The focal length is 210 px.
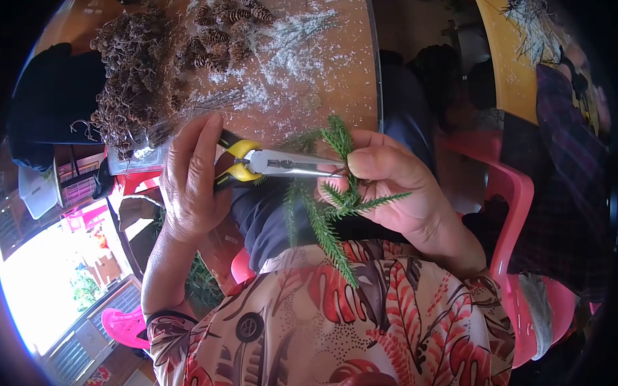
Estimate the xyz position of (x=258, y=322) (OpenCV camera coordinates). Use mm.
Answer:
(-55, 143, 189)

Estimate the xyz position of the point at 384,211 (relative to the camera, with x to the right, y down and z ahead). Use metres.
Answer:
(0.067, 0.016, 0.174)

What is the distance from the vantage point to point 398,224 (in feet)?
0.561

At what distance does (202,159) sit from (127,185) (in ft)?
2.369

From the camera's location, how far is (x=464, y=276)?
194mm

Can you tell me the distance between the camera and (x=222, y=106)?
27.4cm

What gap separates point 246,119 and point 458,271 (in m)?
0.354

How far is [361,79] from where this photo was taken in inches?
8.64

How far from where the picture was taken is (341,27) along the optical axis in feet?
0.656

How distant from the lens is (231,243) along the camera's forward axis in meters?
0.524

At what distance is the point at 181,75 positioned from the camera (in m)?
0.272

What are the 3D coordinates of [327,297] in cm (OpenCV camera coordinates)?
(2.0, 11.1, 19.6)

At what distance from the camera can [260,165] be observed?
0.471 ft

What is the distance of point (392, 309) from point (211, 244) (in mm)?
446

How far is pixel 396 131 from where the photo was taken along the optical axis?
33.5cm

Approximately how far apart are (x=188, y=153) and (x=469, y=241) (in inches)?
12.36
